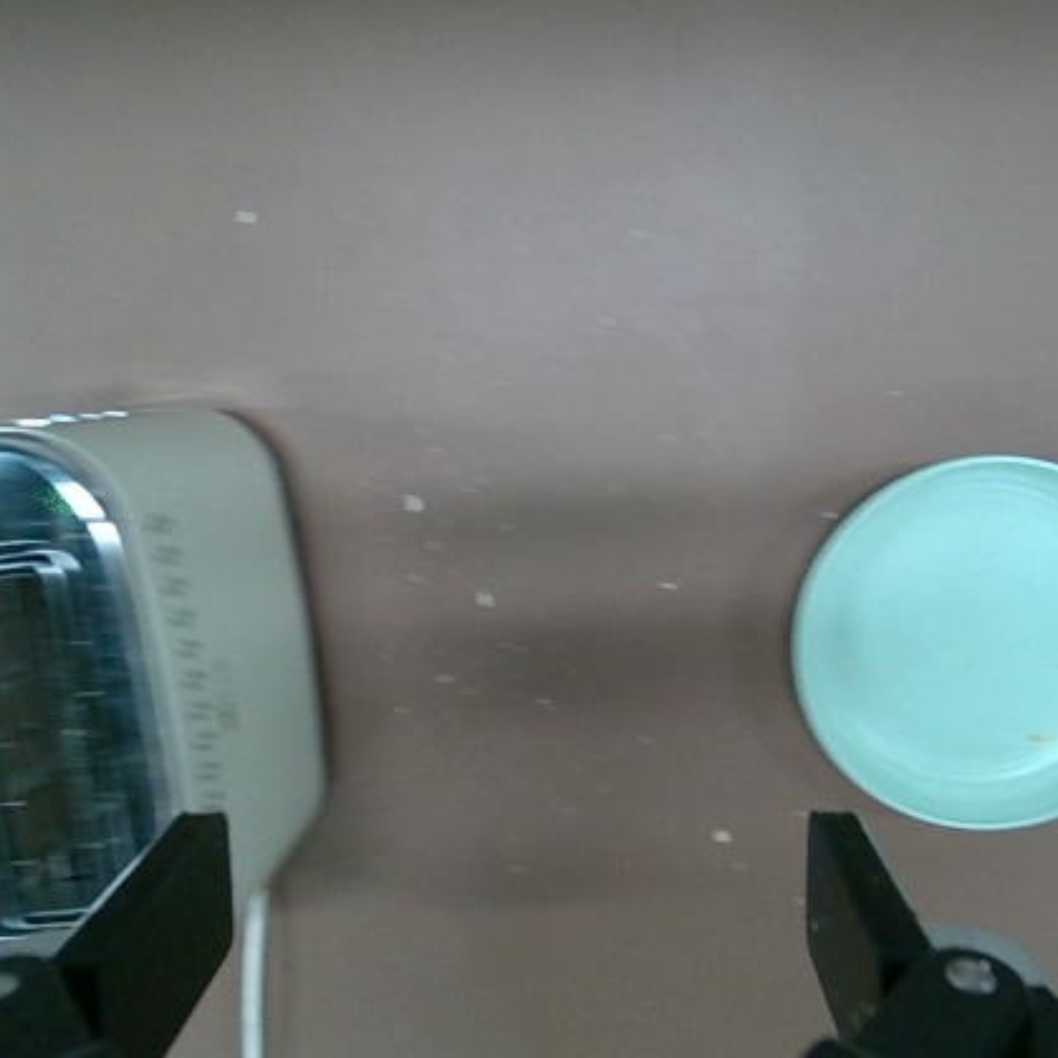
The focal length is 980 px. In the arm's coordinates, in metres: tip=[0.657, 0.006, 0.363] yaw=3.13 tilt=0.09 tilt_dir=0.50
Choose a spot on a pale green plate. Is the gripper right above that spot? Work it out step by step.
Pale green plate: at (993, 637)
Spot straight below the gripper: (620, 486)
Error right in the image ≈ 0.198 m
Error up in the image ≈ -0.082 m
Image right, in the arm's axes = (cos(yaw), sin(yaw)) = (cos(3.13), sin(3.13)) = (-1.000, 0.012)
Image up, in the arm's axes = (-sin(yaw), cos(yaw)) = (-0.012, -1.000)
Move = error right × image right + error up × image up = 0.198 × (-1.000, 0.012) + (-0.082) × (-0.012, -1.000) = (-0.197, 0.084) m
Goal = tip + move = (0.657, 0.006) + (-0.197, 0.084) = (0.460, 0.090) m
Length of the move = √((-0.197)² + 0.084²) = 0.214 m
Lined up (within 0.02 m)? 0.214 ≥ 0.02, so no
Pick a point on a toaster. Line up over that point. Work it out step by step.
Toaster: at (220, 604)
Spot straight below the gripper: (620, 486)
Error right in the image ≈ -0.175 m
Error up in the image ≈ -0.035 m
Image right, in the arm's axes = (cos(yaw), sin(yaw)) = (cos(3.13), sin(3.13)) = (-1.000, 0.012)
Image up, in the arm's axes = (-sin(yaw), cos(yaw)) = (-0.012, -1.000)
Move = error right × image right + error up × image up = -0.175 × (-1.000, 0.012) + (-0.035) × (-0.012, -1.000) = (0.175, 0.033) m
Goal = tip + move = (0.657, 0.006) + (0.175, 0.033) = (0.832, 0.039) m
Length of the move = √(0.175² + 0.033²) = 0.178 m
Lined up before moving (within 0.02 m)? 0.178 ≥ 0.02, so no
